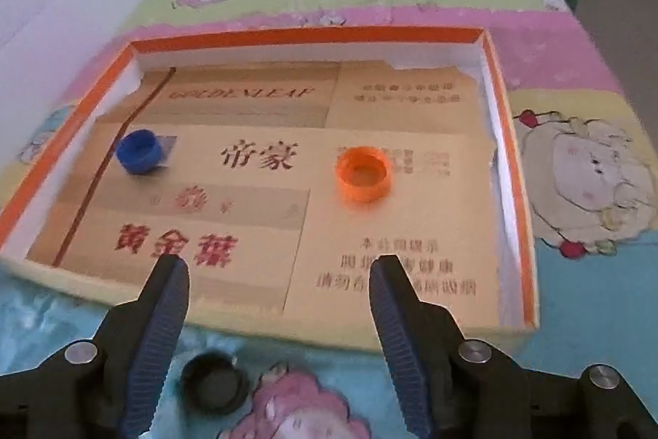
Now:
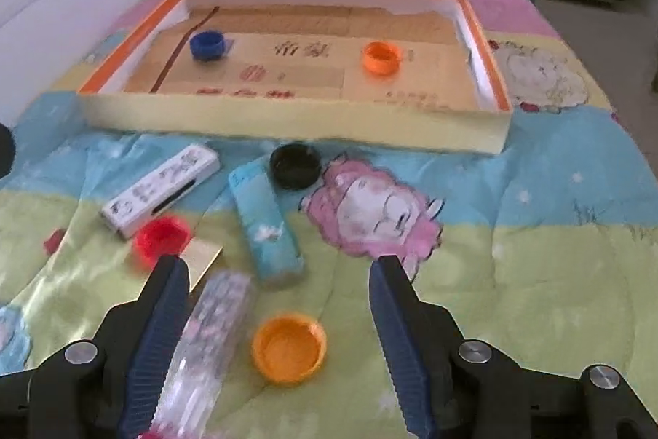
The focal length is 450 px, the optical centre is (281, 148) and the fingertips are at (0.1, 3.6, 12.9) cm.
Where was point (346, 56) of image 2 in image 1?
[316, 168]
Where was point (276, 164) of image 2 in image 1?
[191, 381]
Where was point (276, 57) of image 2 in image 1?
[223, 169]
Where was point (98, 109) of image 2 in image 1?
[5, 265]
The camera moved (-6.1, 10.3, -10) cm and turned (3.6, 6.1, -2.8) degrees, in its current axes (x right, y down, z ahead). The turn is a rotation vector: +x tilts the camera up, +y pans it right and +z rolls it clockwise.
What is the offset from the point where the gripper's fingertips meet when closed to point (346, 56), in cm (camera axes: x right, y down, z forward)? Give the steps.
In image 1: (316, 168)
Lens distortion: small
Corrected for the turn = (316, 168) rotated by (-3.6, -6.1, 2.8) degrees = (266, 197)
Shift in y = 197 - 56 = 141 px
Pixels from centre = 197 - 148 = 49 px
Depth = (focal length × move down - pixels from centre × move ahead) / shift = (450 × 10.3 - 49 × (-10)) / 141 = (4635 - (-490)) / 141 = 5125 / 141 = 36.3 cm
Right of the camera ≈ 5.4 cm
Down from the camera ≈ -7.6 cm
From the fingertips = (right, down, depth) - fingertips = (5.4, -7.6, 36.3) - (0.1, 3.6, 12.9) = (5.3, -11.2, 23.4) cm
Between the fingers? no
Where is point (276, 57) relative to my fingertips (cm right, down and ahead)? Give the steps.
In image 1: (223, 169)
Lens distortion: small
Corrected for the turn = (223, 169) rotated by (-3.6, -6.1, 2.8) degrees = (171, 194)
Shift in y = 194 - 57 = 137 px
Pixels from centre = 194 - 148 = 46 px
Depth = (focal length × move down - pixels from centre × move ahead) / shift = (450 × 10.3 - 46 × (-10)) / 137 = (4635 - (-460)) / 137 = 5095 / 137 = 37.2 cm
Right of the camera = (x - centre x) × depth / focal length = (276 - 281) × 37.2 / 450 = -0.4 cm
Down from the camera = (y - centre y) × depth / focal length = (57 - 148) × 37.2 / 450 = -7.5 cm
From the fingertips = (right, down, depth) - fingertips = (-0.4, -7.5, 37.2) - (0.1, 3.6, 12.9) = (-0.5, -11.1, 24.3) cm
Between the fingers? no
